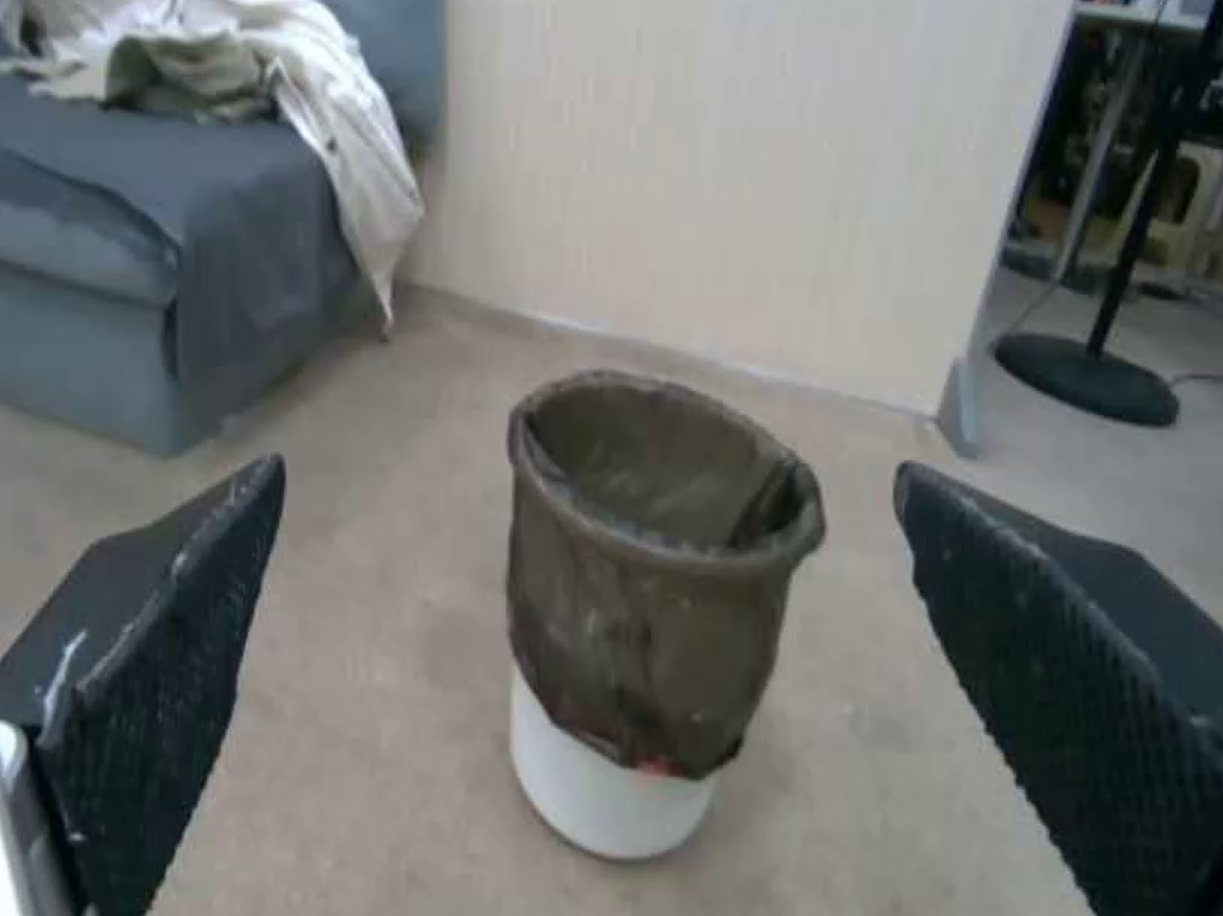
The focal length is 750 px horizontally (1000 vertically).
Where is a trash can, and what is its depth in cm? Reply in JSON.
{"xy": [653, 604], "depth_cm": 52.2}
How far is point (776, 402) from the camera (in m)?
1.448
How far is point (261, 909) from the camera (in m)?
0.541
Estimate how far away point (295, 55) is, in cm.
117.7
